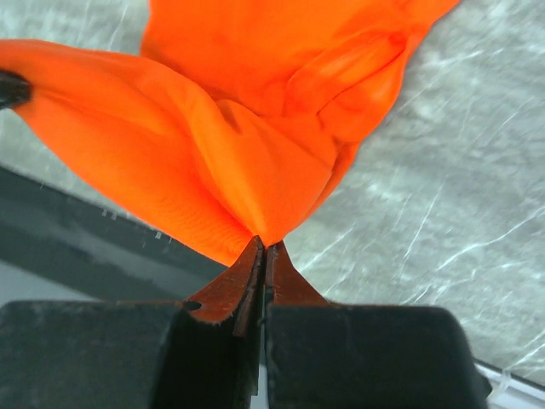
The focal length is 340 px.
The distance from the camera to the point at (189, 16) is 10.8 inches.
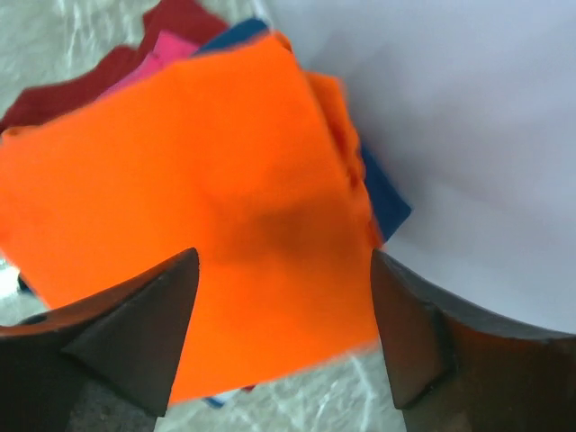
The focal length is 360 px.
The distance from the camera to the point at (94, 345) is 2.9 inches.
